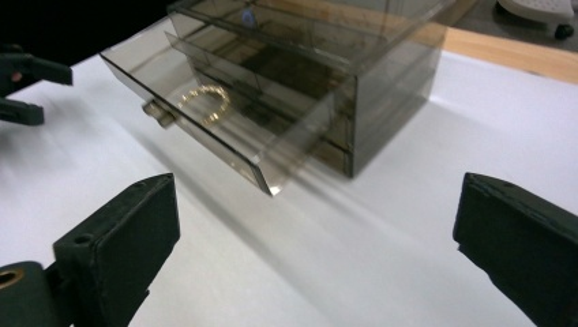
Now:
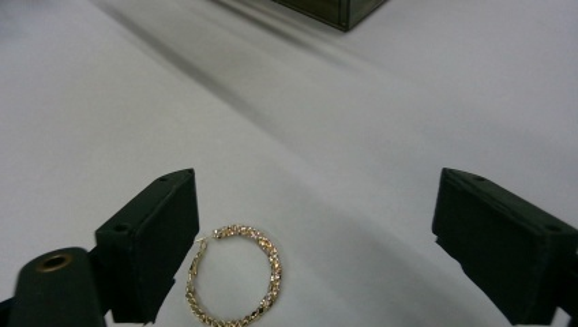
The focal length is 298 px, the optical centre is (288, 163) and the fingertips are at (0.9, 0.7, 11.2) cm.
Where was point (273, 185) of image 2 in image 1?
out of view
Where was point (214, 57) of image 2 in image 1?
[240, 200]
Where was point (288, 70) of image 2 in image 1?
[304, 217]
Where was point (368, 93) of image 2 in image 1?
[373, 244]
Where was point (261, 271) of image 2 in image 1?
out of view
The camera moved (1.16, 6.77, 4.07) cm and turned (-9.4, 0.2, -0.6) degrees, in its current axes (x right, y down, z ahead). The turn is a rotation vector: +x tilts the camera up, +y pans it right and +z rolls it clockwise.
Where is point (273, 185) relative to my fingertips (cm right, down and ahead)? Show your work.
Same point in image 1: out of view, so can't triangulate
Depth by eye ≈ 15.6 cm
Right of the camera = (x - centre x) × depth / focal length = (273 - 288) × 15.6 / 298 = -0.8 cm
Down from the camera = (y - centre y) × depth / focal length = (185 - 163) × 15.6 / 298 = 1.2 cm
Offset = (right, down, depth) - fingertips = (-0.8, 1.2, 15.6) - (0.9, 0.7, 11.2) = (-1.7, 0.5, 4.4) cm
If I closed now, would that point be between the fingertips? no
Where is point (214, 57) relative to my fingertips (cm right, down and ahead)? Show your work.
Same point in image 1: (240, 200)
Lens distortion: small
Without the rotation = (240, 200) rotated by (9.4, -0.2, 0.6) degrees = (239, 150)
Shift in y = 150 - 57 = 93 px
Pixels from centre = 150 - 163 = -13 px
Depth = (focal length × move down - pixels from centre × move ahead) / shift = (298 × 6.77 - (-13) × 4.07) / 93 = (2017.46 - (-52.91)) / 93 = 2070.37 / 93 = 22.3 cm
Right of the camera = (x - centre x) × depth / focal length = (214 - 288) × 22.3 / 298 = -5.5 cm
Down from the camera = (y - centre y) × depth / focal length = (57 - 163) × 22.3 / 298 = -7.9 cm
Offset = (right, down, depth) - fingertips = (-5.5, -7.9, 22.3) - (0.9, 0.7, 11.2) = (-6.4, -8.6, 11.1) cm
If I closed now, would that point be between the fingertips? no
